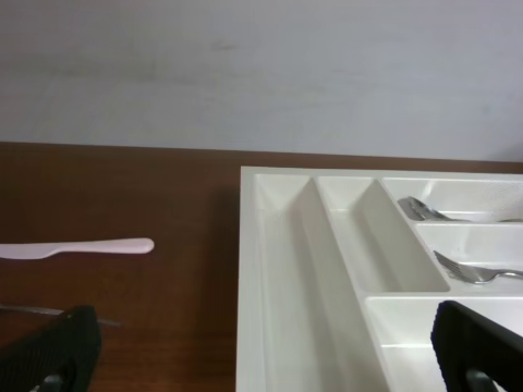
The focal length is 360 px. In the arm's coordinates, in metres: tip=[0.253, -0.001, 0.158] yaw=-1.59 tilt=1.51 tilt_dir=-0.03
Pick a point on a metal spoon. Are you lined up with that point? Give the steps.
Metal spoon: at (416, 206)
Where the gripper would land, going straight down: below the picture
Offset right in the picture ≈ 0.201 m
Offset up in the picture ≈ 0.321 m
Picture right, in the arm's axes = (cos(yaw), sin(yaw)) = (cos(-1.59), sin(-1.59)) = (-0.019, -1.000)
Picture up, in the arm's axes = (-sin(yaw), cos(yaw)) = (1.000, -0.019)
Move = offset right × picture right + offset up × picture up = 0.201 × (-0.019, -1.000) + 0.321 × (1.000, -0.019) = (0.317, -0.207) m
Goal = tip + move = (0.253, -0.001) + (0.317, -0.207) = (0.570, -0.208) m
Distance to move = √(0.317² + (-0.207)²) = 0.379 m
Lined up (within 0.02 m)? 0.379 ≥ 0.02, so no
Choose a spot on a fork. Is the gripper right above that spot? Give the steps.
Fork: at (477, 276)
Where the gripper would land, going straight down: below the picture
Offset right in the picture ≈ 0.230 m
Offset up in the picture ≈ 0.210 m
Picture right, in the arm's axes = (cos(yaw), sin(yaw)) = (cos(-1.59), sin(-1.59)) = (-0.019, -1.000)
Picture up, in the arm's axes = (-sin(yaw), cos(yaw)) = (1.000, -0.019)
Move = offset right × picture right + offset up × picture up = 0.230 × (-0.019, -1.000) + 0.210 × (1.000, -0.019) = (0.206, -0.234) m
Goal = tip + move = (0.253, -0.001) + (0.206, -0.234) = (0.459, -0.235) m
Distance to move = √(0.206² + (-0.234)²) = 0.312 m
Lined up (within 0.02 m)? 0.312 ≥ 0.02, so no
